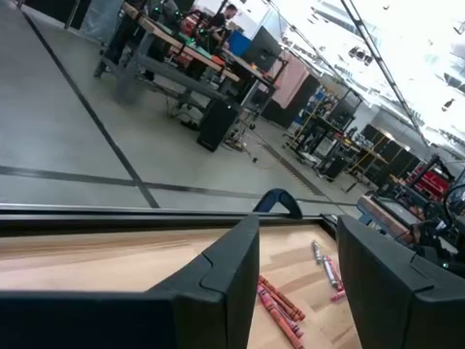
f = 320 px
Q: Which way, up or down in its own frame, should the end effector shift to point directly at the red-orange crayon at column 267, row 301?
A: Down
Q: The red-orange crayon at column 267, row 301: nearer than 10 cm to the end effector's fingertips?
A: No
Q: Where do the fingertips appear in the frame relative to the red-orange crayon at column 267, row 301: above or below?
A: Above
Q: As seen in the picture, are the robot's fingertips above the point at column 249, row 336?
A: Yes
